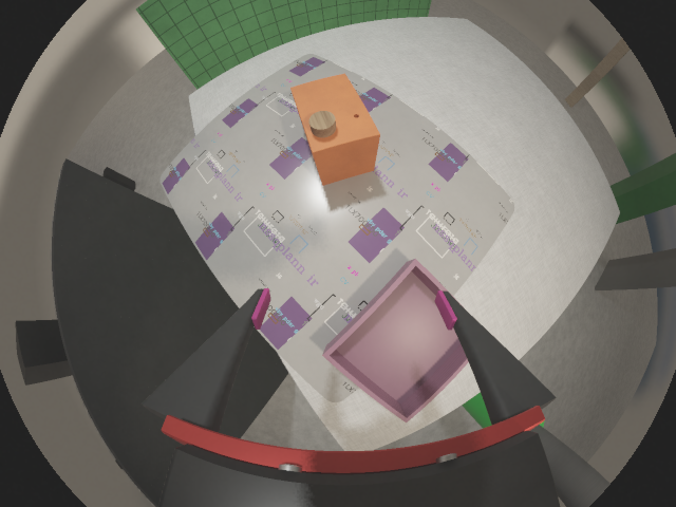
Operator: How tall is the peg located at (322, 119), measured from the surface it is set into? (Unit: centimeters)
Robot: 1.3
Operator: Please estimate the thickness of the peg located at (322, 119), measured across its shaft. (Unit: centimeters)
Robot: 2.5
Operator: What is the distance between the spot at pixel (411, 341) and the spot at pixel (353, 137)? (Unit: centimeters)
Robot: 22.7
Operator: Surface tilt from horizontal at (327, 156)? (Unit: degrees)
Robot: 90
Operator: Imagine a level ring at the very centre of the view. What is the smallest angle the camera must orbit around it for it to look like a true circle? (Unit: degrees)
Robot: 8
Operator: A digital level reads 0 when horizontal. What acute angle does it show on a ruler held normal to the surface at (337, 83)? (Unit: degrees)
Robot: 90
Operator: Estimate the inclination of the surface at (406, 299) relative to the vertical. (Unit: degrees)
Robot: 90
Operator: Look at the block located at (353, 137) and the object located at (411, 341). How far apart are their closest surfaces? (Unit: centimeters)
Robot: 12.0
